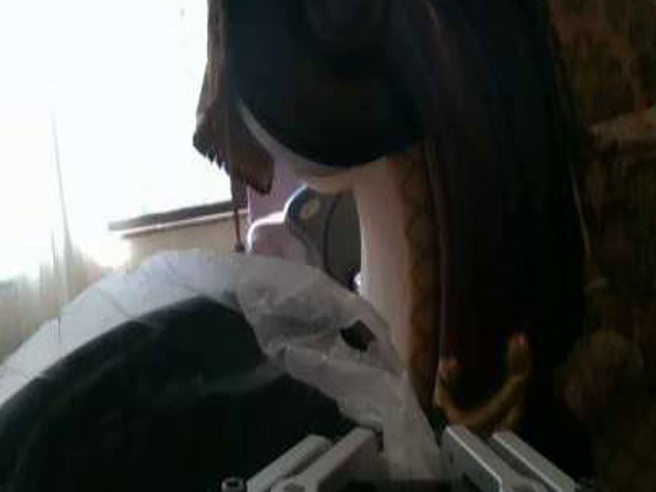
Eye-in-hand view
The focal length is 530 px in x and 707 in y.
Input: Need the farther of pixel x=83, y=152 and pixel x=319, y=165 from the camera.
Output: pixel x=83, y=152
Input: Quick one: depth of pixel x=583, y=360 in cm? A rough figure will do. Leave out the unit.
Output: 43
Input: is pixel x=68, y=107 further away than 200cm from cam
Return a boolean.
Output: True
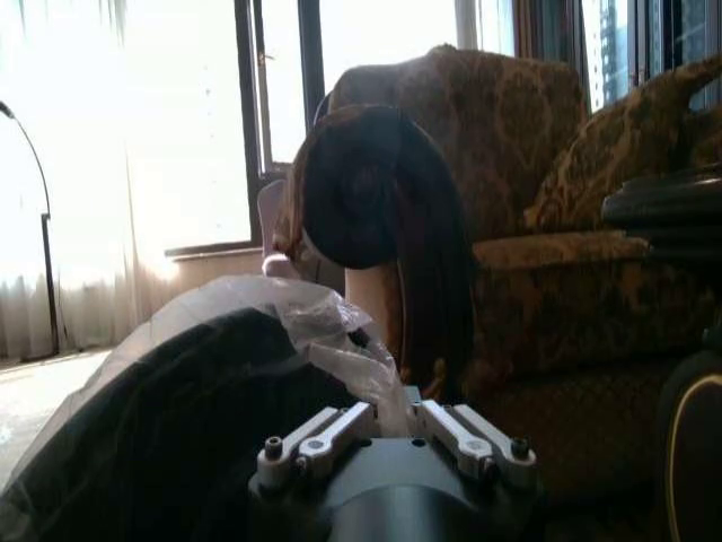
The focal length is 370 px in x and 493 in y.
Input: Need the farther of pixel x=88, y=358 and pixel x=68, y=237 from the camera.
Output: pixel x=68, y=237
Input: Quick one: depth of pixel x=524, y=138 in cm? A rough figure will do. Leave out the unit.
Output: 126
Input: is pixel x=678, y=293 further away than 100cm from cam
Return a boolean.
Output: False
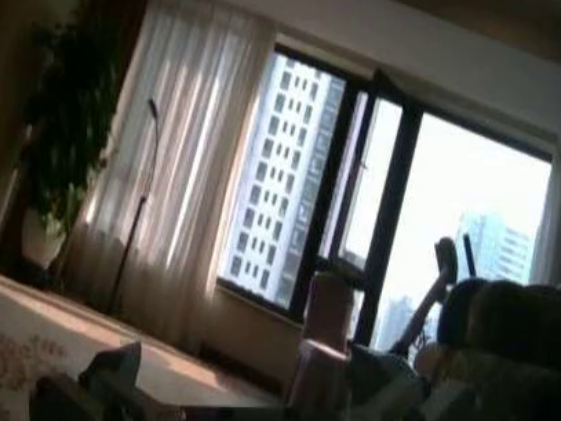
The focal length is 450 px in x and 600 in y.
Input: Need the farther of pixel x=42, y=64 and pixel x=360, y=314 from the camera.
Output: pixel x=360, y=314
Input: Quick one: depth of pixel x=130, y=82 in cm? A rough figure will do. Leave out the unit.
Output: 386
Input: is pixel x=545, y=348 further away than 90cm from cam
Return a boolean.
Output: True
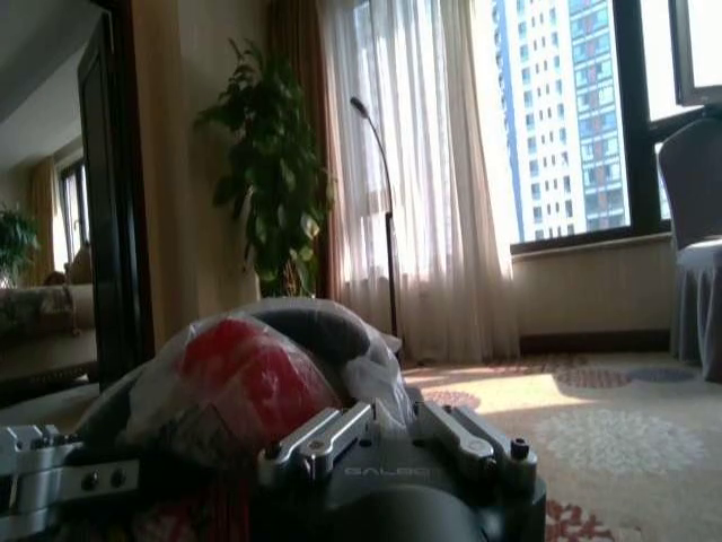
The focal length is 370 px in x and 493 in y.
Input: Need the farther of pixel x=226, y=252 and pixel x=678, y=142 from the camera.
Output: pixel x=226, y=252
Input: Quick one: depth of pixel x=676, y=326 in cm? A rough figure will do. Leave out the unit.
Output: 172
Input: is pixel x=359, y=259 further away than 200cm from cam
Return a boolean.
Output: True
